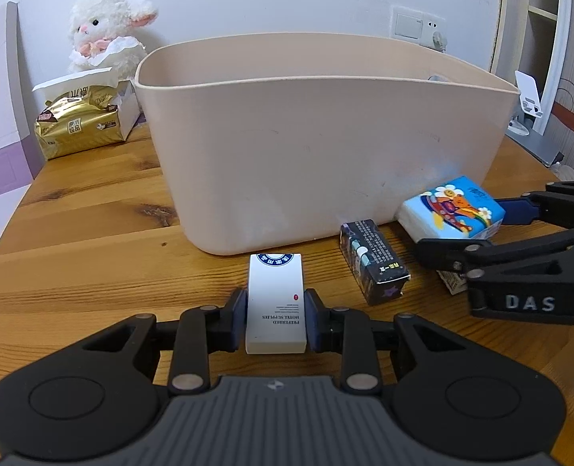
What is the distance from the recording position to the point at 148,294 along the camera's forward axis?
0.576 feet

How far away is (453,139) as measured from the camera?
0.17 meters

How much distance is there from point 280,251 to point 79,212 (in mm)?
197

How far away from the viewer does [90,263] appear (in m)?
0.19

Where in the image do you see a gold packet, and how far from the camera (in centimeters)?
(80, 128), 29.8 centimeters

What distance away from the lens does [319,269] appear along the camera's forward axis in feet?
0.64

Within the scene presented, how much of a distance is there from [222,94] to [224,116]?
0.41 inches

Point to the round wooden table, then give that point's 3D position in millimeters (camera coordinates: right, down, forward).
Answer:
(76, 267), at (-162, 28, 187)

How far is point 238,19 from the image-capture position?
454 mm

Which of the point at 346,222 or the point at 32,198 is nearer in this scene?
the point at 346,222

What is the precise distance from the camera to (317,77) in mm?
113

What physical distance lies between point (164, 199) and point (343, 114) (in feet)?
0.59

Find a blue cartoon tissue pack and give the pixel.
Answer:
(453, 211)

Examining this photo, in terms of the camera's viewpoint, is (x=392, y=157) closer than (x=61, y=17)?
Yes

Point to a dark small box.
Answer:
(373,263)

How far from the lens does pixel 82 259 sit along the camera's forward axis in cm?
19.3

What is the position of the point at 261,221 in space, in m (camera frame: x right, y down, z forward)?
(-0.015, -0.007, 0.171)

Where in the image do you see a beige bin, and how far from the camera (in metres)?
[315, 143], 0.140 metres

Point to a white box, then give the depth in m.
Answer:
[275,295], 0.154 m

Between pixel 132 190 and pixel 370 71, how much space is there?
1.004ft

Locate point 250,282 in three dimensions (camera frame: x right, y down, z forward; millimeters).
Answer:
(-20, 27, 160)

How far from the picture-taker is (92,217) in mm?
228
